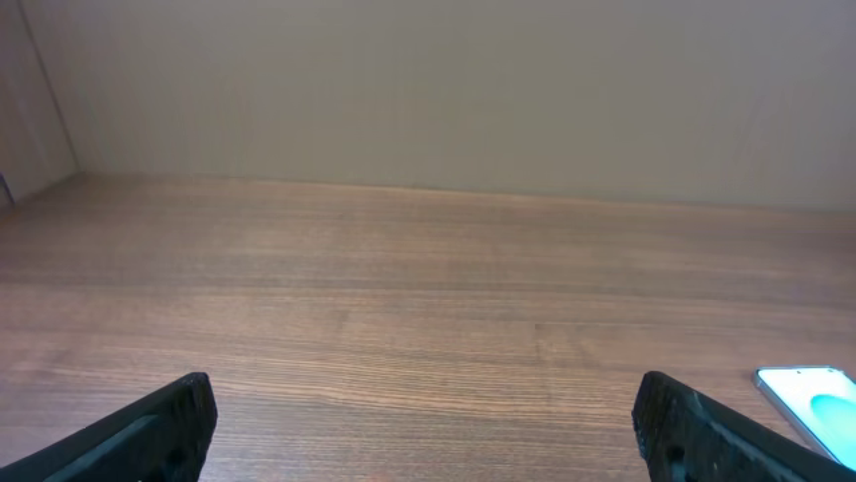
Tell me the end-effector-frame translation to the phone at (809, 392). right: 27.7 cm; down: 16.3 cm; forward: 16.2 cm
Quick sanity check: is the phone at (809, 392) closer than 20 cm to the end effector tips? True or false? false
